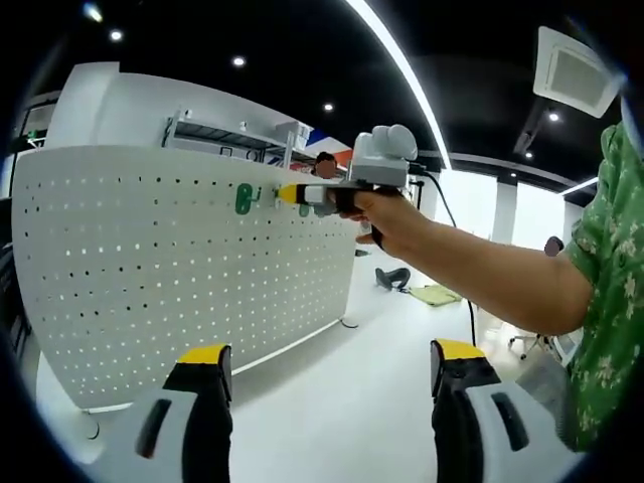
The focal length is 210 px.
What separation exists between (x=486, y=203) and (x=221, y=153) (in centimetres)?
604.3

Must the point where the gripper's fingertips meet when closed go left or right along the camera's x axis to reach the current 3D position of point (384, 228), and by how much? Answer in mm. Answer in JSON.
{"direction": "right", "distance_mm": 65}

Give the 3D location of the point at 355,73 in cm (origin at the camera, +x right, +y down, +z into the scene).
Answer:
(38.4, -232.2, 215.0)

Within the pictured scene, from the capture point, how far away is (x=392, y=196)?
0.225m

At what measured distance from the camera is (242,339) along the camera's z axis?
331 mm

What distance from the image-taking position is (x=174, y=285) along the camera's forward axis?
0.733ft

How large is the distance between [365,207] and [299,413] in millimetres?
325

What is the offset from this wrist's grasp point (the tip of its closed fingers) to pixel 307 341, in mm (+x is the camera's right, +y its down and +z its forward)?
(-45, 178, 352)

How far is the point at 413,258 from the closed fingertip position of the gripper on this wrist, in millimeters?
138

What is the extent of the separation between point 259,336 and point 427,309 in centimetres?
62.5

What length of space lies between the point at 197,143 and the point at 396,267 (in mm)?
2570

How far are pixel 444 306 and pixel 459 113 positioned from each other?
344.9 cm

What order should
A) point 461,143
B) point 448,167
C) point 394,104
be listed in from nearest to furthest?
1. point 394,104
2. point 461,143
3. point 448,167

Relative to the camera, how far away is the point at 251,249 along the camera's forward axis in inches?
12.39

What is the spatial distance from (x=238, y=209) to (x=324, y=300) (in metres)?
0.318

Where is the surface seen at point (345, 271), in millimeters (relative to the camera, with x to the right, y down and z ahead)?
(49, 65, 562)

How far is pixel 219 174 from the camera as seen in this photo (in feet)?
0.803

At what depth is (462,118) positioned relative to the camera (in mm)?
2599

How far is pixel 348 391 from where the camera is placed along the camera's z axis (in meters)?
0.325

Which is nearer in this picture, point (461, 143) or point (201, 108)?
point (201, 108)

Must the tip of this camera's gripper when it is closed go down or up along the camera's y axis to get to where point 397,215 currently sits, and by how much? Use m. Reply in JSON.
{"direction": "up", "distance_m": 0.083}

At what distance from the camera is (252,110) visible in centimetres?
251.2

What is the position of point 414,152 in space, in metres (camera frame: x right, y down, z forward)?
(0.100, -0.108, 0.214)

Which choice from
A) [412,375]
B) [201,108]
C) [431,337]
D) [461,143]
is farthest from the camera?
[461,143]

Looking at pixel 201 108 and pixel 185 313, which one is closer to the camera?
pixel 185 313

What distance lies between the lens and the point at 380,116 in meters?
3.315

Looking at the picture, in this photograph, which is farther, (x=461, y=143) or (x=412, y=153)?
(x=461, y=143)
